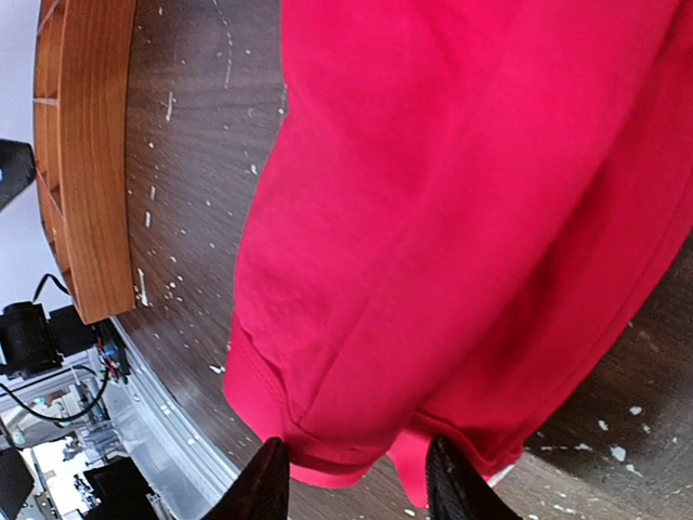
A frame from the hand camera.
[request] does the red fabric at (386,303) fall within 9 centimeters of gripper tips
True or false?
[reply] true
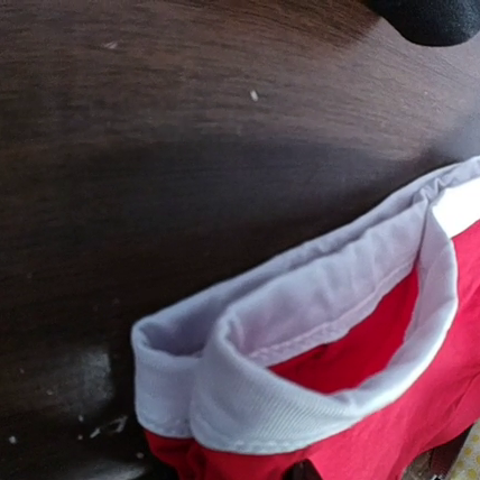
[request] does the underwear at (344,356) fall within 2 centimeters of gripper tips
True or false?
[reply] false
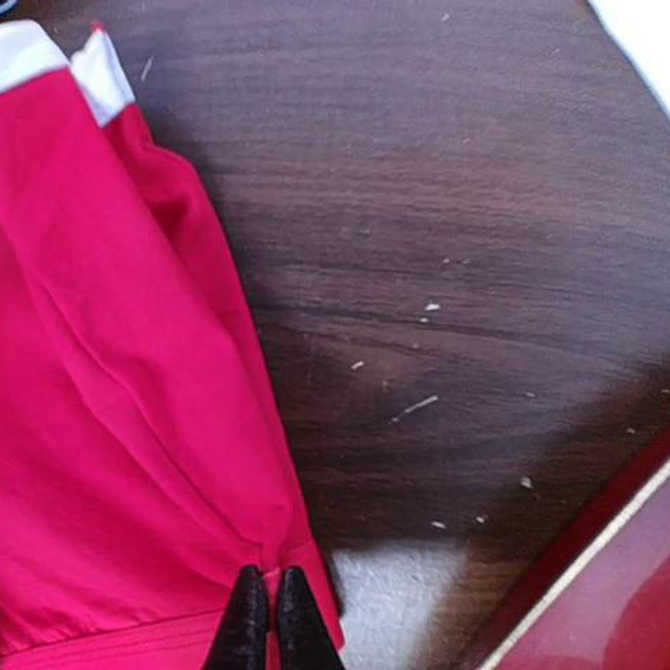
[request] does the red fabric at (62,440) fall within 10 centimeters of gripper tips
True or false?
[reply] true
